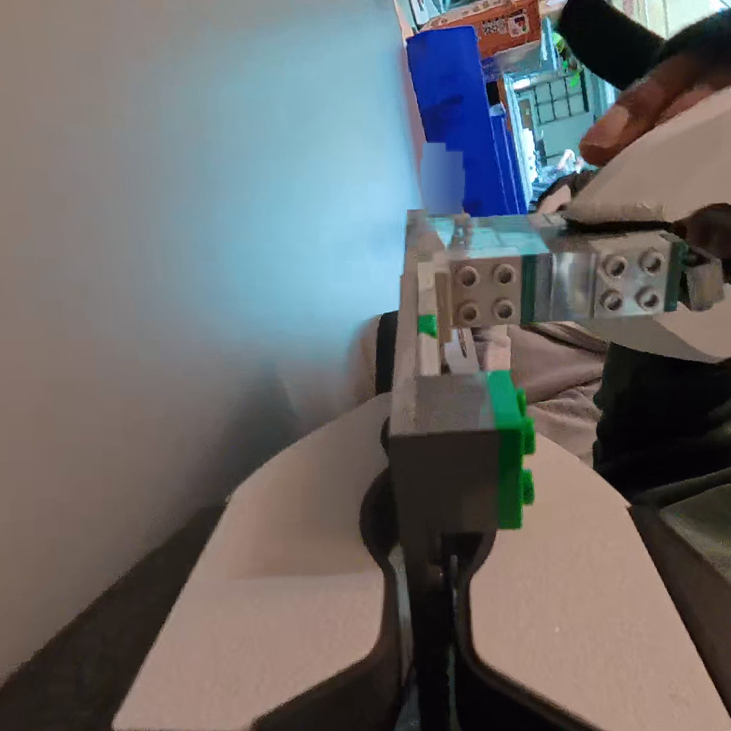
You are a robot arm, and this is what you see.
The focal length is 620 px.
Between point column 373, row 633 and the blue bin at column 457, row 123, which is nearer the lens?
point column 373, row 633
Does the gap between the lens and the green plate at column 509, row 458 exceed 0.035 meters?
Yes.
Under 0.7 meters from the camera, point column 615, row 448?
Yes.
How far do you reckon the blue bin at column 457, row 123 is from point column 373, row 633, in m? Leave out the unit.
0.686
Tell me the distance from the camera to point column 635, row 660. [m] Leave out the unit.
0.064
What's the length of the vector from the green plate at column 509, row 458 to point column 532, row 460, in m? Leave out the unit.
0.030
